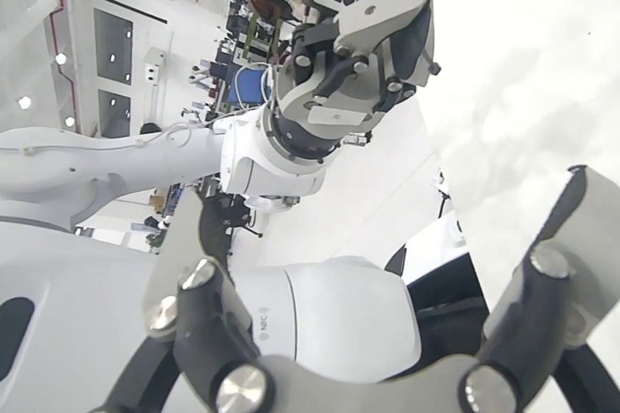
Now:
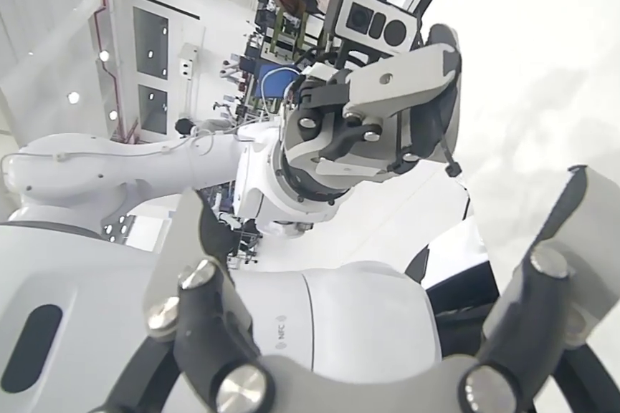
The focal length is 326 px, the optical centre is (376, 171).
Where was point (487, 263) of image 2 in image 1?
[466, 256]
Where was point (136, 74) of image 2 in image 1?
[96, 79]
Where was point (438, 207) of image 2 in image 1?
[414, 208]
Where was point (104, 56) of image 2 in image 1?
[60, 59]
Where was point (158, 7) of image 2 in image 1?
[122, 10]
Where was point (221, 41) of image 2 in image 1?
[190, 46]
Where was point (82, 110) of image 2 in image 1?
[34, 116]
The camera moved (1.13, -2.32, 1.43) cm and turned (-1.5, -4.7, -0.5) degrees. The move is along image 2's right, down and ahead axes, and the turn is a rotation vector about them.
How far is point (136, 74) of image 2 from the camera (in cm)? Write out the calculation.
In image 1: (96, 79)
Lens distortion: too large to triangulate
Depth ≈ 517.9 cm
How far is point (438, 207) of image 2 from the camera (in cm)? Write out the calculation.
In image 1: (414, 208)
Lens distortion: small
Corrected for the turn = (414, 208) rotated by (1.5, 4.7, 0.5) degrees = (441, 200)
Disparity in y = 200 − 207 = -7 px, too small to triangulate
Depth ≈ 149.3 cm
